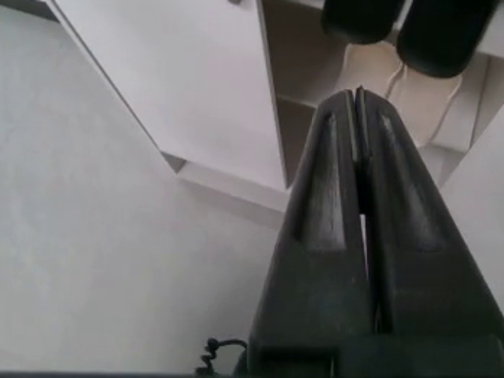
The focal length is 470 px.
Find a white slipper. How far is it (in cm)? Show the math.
Location: (373, 67)
Edge pixels: (344, 64), (401, 71)
Apparent size = sqrt((401 - 344)^2 + (71 - 64)^2) = 57 px
Actual size: about 9.3 cm
Distance from the camera = focal length * actual size / apparent size = 470 * 9.3 / 57 = 76.7 cm
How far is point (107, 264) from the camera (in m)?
1.042
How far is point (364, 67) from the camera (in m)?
0.749
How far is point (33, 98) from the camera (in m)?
1.214
